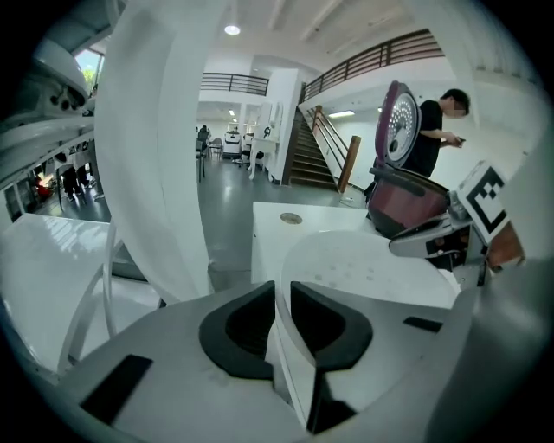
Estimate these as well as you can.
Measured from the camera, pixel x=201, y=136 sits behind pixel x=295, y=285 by 352 cm.
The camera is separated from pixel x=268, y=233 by 27 cm.
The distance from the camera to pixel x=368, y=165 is 315 cm.
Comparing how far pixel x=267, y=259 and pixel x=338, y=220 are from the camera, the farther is pixel x=338, y=220.
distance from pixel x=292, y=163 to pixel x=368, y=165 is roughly 252 cm
